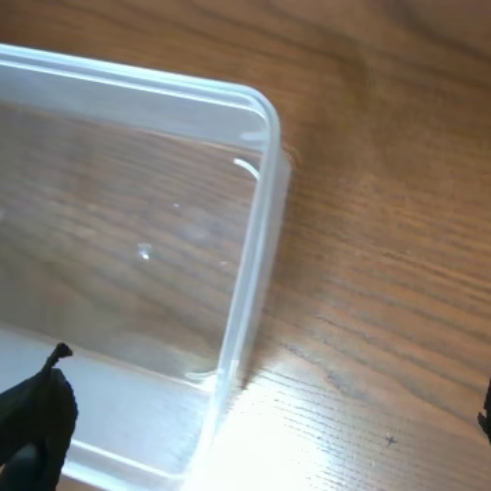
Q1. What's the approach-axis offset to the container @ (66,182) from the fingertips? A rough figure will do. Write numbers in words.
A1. twenty-three centimetres

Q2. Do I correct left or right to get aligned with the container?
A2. left

